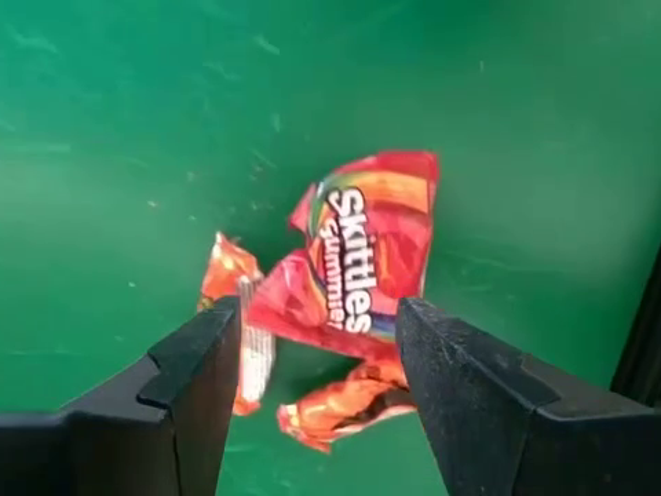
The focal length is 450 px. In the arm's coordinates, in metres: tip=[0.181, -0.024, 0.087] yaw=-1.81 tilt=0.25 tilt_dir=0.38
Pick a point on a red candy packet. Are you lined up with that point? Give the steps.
Red candy packet: pixel (332, 290)
Where the gripper would land: (342, 268)
Offset right in the picture ≈ -0.003 m
Offset up in the picture ≈ -0.008 m
Picture right, in the arm's axes = (cos(yaw), sin(yaw)) = (cos(-1.81), sin(-1.81)) = (-0.237, -0.972)
Picture up, in the arm's axes = (-sin(yaw), cos(yaw)) = (0.972, -0.237)
Move = offset right · picture right + offset up · picture up = -0.003 · (-0.237, -0.972) + (-0.008) · (0.972, -0.237) = (-0.007, 0.005) m
Target = tip + move = (0.181, -0.024) + (-0.007, 0.005) = (0.174, -0.019) m
Distance to move = √((-0.007)² + 0.005²) = 0.009 m
Lined up (within 0.02 m)? 0.009 < 0.02, so yes
